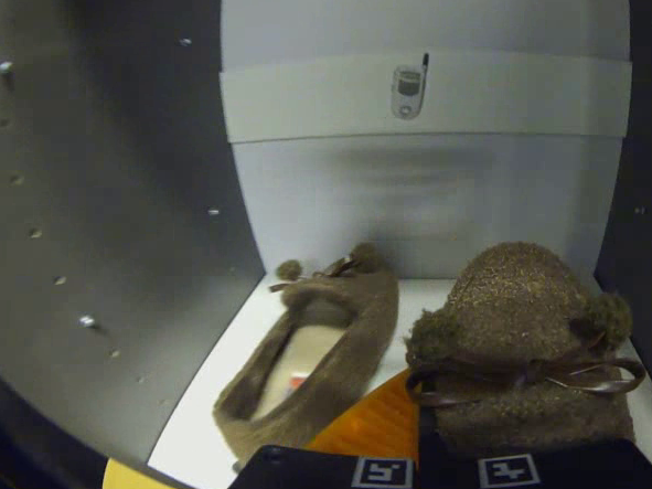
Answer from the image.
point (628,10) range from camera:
14 cm
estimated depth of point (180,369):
25 cm
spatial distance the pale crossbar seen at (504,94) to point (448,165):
8 cm
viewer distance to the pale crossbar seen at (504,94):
22 cm
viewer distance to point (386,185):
29 cm
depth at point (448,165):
26 cm
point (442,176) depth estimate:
27 cm
